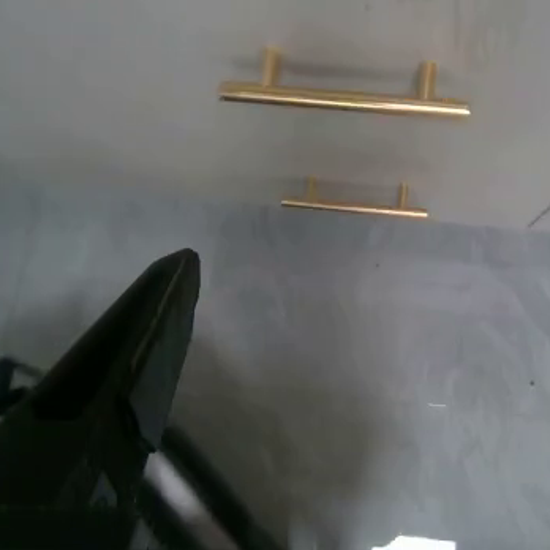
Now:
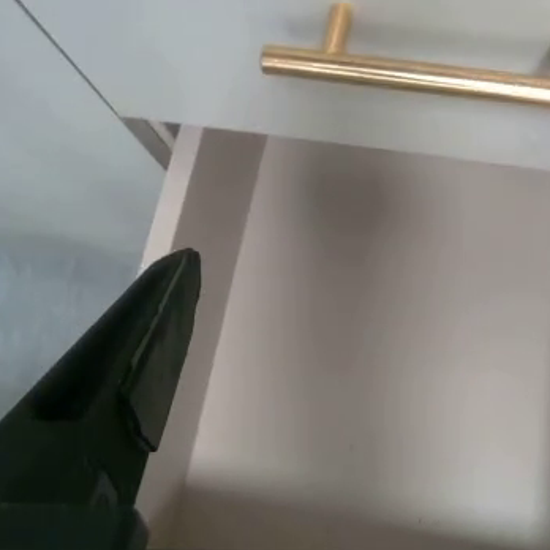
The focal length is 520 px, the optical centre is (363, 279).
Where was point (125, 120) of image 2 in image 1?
out of view
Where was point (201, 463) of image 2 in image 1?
hidden
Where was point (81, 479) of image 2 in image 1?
on the gripper
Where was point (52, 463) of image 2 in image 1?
on the gripper
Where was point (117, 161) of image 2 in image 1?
out of view
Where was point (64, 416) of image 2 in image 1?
on the gripper
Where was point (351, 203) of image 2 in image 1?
hidden
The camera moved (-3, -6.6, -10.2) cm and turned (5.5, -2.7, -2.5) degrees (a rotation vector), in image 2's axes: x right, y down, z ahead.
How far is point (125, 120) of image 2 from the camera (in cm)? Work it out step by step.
In image 1: out of view, so can't triangulate
Estimated depth ≈ 30.0 cm
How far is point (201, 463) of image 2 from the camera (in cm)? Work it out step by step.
In image 1: hidden, so can't triangulate
Estimated depth ≈ 43.4 cm
